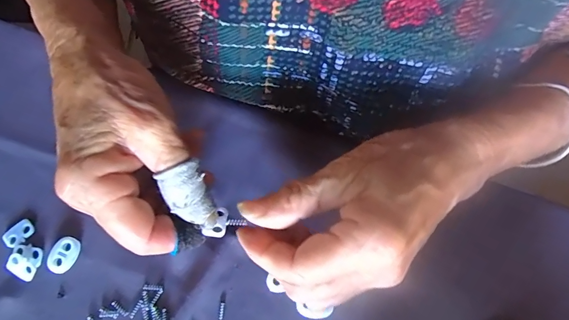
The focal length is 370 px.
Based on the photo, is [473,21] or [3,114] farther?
[3,114]

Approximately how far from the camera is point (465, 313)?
244 mm

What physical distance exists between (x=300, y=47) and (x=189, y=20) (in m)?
0.066

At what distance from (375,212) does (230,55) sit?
0.410 feet

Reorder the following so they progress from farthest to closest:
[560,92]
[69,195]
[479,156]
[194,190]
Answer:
[560,92] > [479,156] > [194,190] > [69,195]

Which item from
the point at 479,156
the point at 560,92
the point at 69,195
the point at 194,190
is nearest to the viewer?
the point at 69,195

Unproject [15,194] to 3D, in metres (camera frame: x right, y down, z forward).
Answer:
(-0.177, 0.022, 0.226)

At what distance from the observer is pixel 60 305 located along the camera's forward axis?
208 mm

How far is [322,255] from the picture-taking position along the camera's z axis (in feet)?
0.548

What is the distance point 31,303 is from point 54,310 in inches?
0.57

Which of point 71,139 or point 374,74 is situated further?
point 374,74

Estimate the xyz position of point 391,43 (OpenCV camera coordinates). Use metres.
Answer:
(0.053, -0.058, 0.199)

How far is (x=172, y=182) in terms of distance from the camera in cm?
17.2

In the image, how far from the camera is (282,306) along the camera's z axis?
22.8 cm

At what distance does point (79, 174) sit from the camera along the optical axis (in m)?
0.153

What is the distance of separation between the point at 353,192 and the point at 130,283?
147mm

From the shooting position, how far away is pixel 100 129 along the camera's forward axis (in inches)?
6.31

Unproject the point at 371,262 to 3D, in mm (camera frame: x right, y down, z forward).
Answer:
(37, 44, 162)

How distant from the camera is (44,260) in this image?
0.699 feet

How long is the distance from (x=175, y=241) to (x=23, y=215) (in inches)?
4.87

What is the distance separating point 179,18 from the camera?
8.56 inches

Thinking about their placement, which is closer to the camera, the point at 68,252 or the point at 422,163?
the point at 422,163

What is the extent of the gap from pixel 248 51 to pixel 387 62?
0.077m
